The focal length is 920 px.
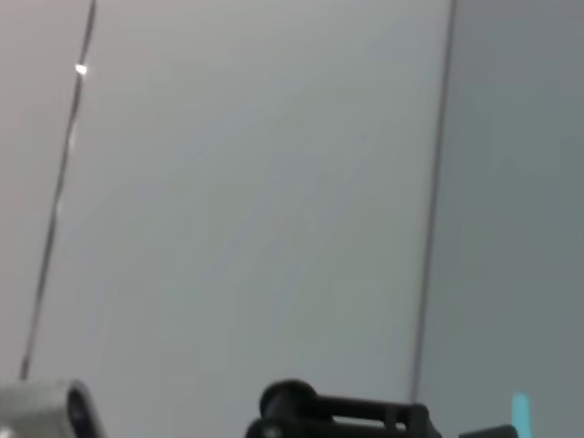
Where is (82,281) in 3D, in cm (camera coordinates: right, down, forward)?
(-17.5, 5.3, 79.3)

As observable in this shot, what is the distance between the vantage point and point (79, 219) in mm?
802

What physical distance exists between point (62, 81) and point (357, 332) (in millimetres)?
345

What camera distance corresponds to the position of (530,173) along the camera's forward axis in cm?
80.2

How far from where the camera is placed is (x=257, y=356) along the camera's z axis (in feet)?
2.729

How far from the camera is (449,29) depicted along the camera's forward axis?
95.8 centimetres

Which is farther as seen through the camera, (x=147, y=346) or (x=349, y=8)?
(x=349, y=8)

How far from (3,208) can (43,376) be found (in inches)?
5.53

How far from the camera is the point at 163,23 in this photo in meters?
0.861

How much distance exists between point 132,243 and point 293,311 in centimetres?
15.7

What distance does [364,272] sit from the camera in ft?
2.892

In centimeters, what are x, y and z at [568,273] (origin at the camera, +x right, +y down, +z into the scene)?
(22.5, 4.4, 73.4)

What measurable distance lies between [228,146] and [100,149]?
11.3 cm

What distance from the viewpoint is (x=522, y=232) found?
0.792 metres

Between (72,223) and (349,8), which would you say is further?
(349,8)

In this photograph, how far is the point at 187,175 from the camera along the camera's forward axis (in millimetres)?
842

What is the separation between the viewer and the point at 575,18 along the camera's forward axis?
0.795 meters

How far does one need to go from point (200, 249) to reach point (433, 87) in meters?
0.299

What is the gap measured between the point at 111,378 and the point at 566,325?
1.247ft

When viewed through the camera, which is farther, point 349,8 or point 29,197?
point 349,8

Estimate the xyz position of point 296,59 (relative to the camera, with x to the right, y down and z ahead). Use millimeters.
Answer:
(5, -153, 897)
